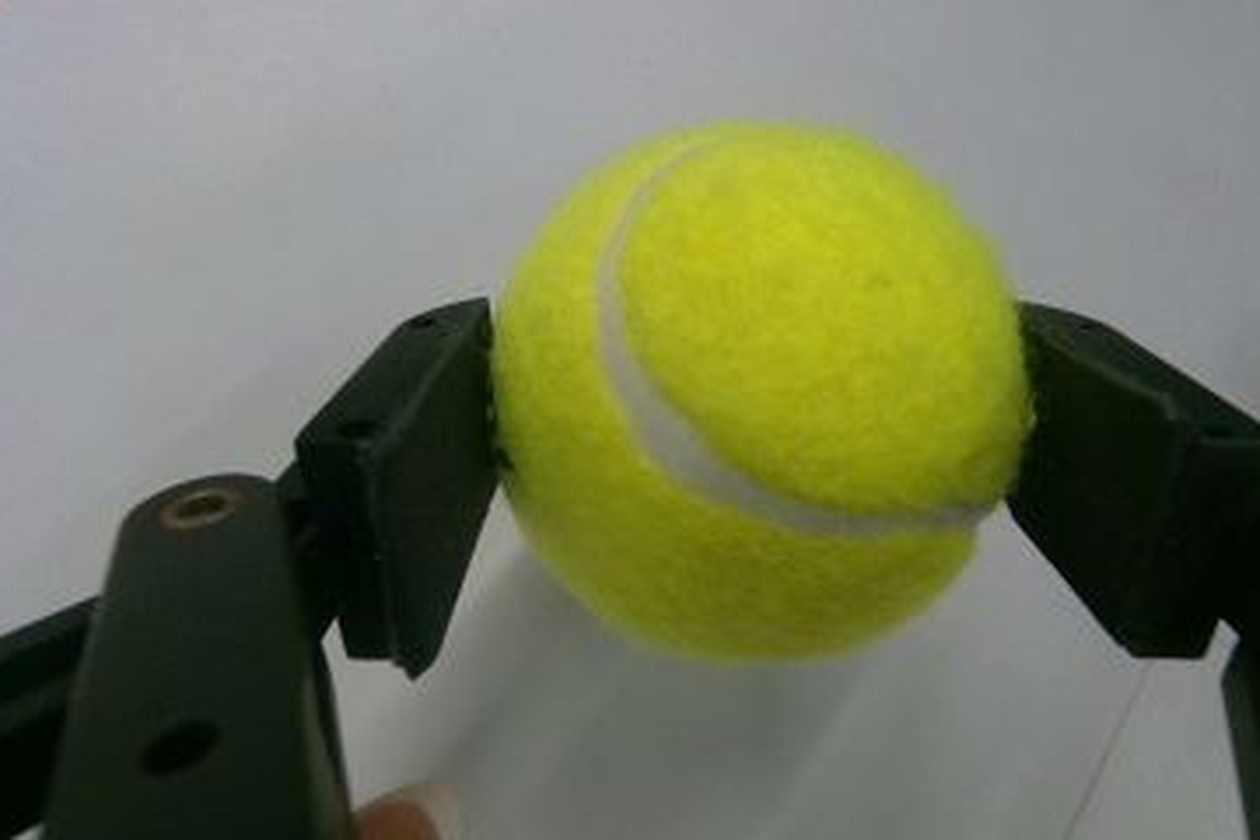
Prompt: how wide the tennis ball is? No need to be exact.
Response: 67 millimeters

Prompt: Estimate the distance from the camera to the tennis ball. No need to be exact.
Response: 82 millimeters

